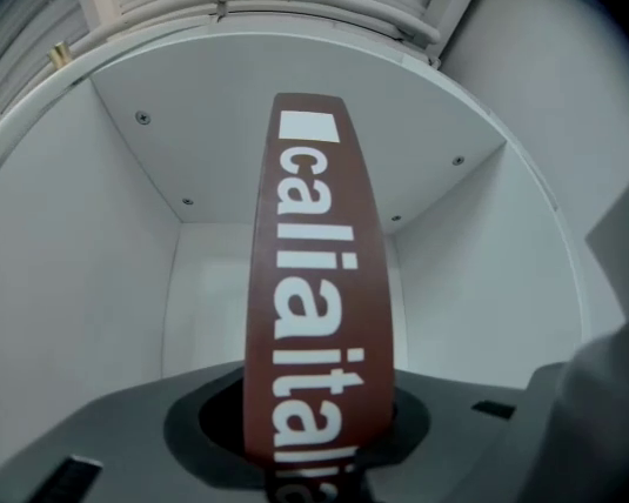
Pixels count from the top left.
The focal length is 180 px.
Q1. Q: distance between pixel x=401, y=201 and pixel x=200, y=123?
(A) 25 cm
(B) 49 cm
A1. A

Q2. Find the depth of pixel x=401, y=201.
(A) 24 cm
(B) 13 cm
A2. A

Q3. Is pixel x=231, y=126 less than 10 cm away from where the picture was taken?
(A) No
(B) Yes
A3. A

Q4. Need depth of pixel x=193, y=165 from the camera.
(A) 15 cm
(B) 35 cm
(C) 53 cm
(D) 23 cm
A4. A

